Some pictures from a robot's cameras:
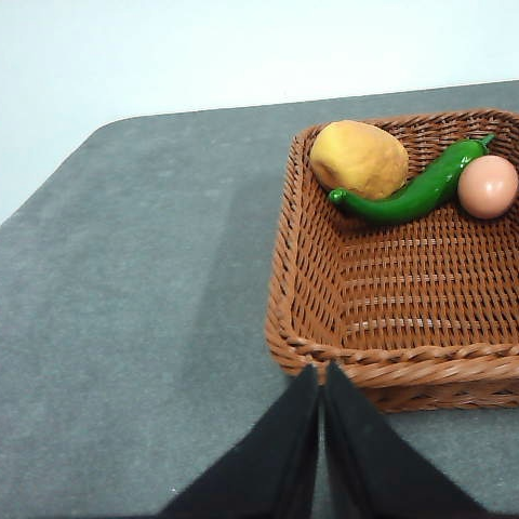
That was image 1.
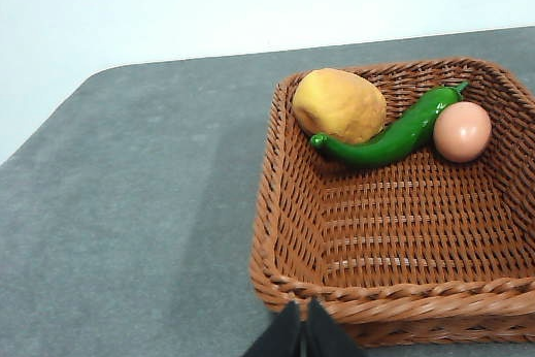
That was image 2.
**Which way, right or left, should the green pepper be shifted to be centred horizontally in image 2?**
left

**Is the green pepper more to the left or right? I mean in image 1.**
right

